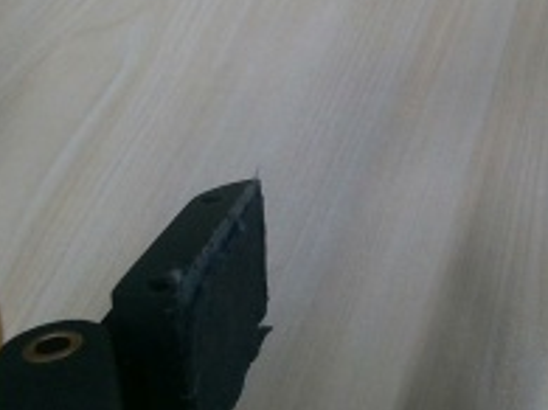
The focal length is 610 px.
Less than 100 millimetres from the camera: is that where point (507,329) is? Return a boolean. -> False
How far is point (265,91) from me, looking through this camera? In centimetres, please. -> 20.9 centimetres.
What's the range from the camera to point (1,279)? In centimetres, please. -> 19.2 centimetres.
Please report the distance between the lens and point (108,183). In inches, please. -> 7.9 inches.
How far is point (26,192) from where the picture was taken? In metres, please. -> 0.205 metres.
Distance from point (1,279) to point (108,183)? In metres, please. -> 0.039 metres.
